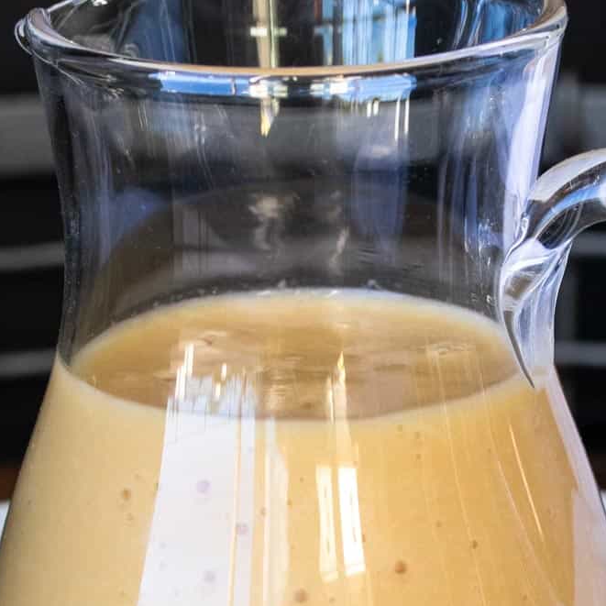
[request] From this vantage point, how far off is the glass pitcher @ (336, 536)?
[reply] approx. 33.8 centimetres
[request] Could you check if the pitcher rim @ (148, 68) is closer to the camera than 50 centimetres?
[reply] yes
[request] Give me the depth of the surface at (139, 457).
[reply] approx. 34.7 centimetres
[request] What depth would a depth sensor at the camera report for the surface at (191, 97)?
[reply] approx. 33.3 centimetres
[request] From the camera, how far is the surface at (240, 306)?
[reply] approx. 35.2 centimetres
[request] distance the pitcher rim @ (148, 68) and the glass pitcher @ (336, 536)
[reply] approx. 5.7 centimetres
[request] Estimate the distance between the camera and the surface at (307, 402).
[reply] approx. 34.1 centimetres
